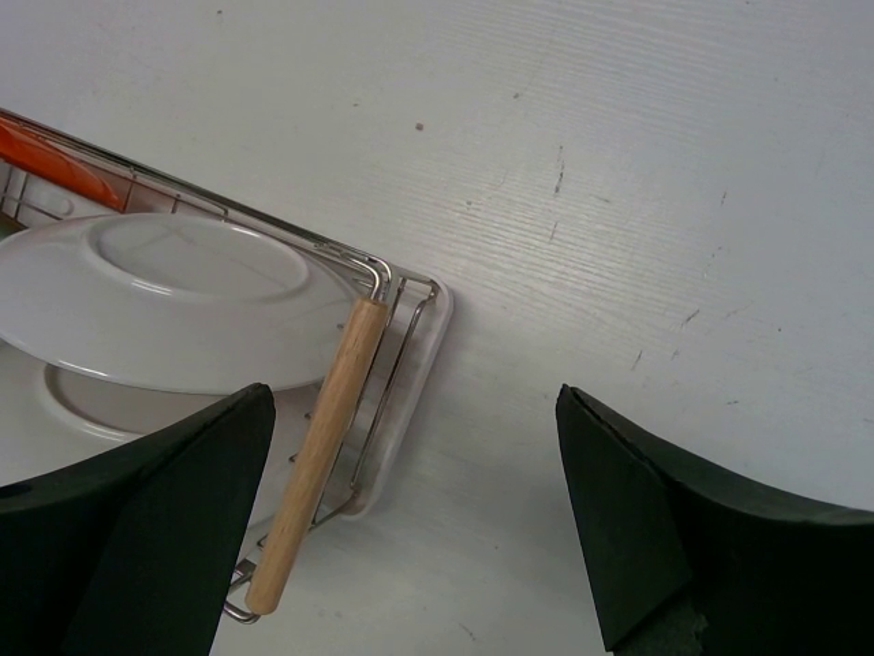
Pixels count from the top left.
For the orange plate at x=25, y=151 to be centred across the width of the image, it must move to the right.
Horizontal side of the fingertips where the white plate at x=156, y=301 appears: left
For the white plate at x=156, y=301 versus the orange plate at x=25, y=151 in the camera frame, the vertical direction is down.
